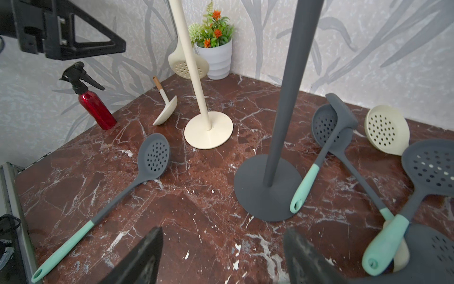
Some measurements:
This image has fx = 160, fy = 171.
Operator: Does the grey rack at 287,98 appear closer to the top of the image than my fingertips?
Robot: yes
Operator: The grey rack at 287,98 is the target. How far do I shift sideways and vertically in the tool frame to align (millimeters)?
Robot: right 72 mm; up 50 mm
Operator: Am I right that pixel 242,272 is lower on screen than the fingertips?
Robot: yes
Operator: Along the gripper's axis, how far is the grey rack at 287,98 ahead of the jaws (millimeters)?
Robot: 118 mm
